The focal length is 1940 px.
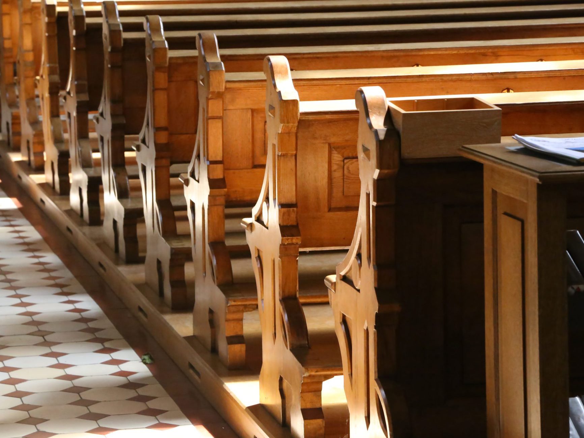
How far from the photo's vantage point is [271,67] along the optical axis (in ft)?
18.9

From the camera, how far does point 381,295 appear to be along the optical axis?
189 inches

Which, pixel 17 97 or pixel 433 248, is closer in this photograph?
pixel 433 248

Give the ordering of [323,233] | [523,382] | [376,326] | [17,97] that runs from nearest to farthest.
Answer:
1. [523,382]
2. [376,326]
3. [323,233]
4. [17,97]

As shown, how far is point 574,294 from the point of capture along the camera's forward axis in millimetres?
4267

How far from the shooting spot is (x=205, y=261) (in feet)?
24.5

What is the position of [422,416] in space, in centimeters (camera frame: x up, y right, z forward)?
(-51, 34, 504)

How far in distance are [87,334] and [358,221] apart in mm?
4005

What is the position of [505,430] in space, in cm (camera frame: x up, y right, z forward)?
(-45, 46, 418)

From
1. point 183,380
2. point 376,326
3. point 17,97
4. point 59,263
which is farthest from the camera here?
point 17,97

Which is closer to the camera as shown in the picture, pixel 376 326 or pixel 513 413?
pixel 513 413

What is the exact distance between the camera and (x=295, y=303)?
607 cm

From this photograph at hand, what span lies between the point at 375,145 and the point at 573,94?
5.33 ft

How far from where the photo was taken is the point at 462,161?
4.80 metres

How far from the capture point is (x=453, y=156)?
15.4 feet

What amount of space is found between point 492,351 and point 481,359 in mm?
897

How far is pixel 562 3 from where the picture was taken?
41.2 feet

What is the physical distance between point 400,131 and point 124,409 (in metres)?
2.85

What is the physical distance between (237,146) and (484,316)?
2.69 metres

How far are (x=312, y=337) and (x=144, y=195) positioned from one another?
2.42 metres

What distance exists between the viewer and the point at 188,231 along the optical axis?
31.5 ft

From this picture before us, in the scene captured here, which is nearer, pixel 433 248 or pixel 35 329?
pixel 433 248

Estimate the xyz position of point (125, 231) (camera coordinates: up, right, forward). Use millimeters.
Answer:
(-62, -844, 9876)
